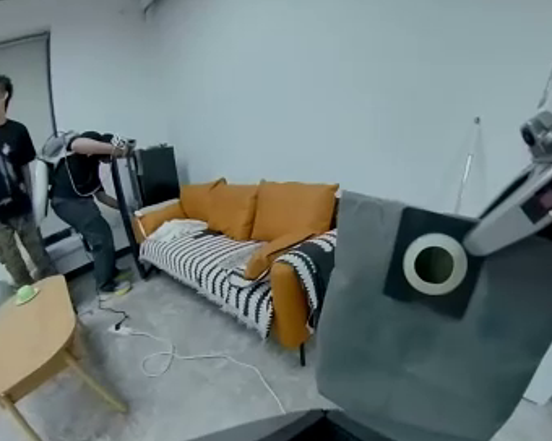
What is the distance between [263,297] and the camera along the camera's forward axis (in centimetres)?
96.2

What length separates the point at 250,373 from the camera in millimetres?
989

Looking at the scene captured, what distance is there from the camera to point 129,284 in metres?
1.937

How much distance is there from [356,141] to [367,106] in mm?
189

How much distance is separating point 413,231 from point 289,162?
1.463 metres

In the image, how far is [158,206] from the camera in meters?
2.010

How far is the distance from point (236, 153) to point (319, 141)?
0.770 metres

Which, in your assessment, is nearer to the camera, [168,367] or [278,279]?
[278,279]

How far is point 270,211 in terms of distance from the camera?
4.666 feet

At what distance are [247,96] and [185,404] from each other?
1.870 m

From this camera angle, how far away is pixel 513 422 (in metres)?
0.474

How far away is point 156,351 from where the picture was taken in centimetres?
119.5

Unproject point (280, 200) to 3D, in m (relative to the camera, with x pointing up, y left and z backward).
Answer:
(0.113, -0.021, -1.388)

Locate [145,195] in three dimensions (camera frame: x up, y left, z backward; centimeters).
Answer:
(26.6, 117.3, -220.7)

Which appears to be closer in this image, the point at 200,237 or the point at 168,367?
the point at 168,367

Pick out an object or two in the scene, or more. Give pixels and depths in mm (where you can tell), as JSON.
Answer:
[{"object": "white cable", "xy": [184, 355]}, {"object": "orange sofa", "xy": [255, 213], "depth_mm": 1524}]

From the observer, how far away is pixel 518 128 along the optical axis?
2.384 ft

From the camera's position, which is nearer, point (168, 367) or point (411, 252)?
point (411, 252)
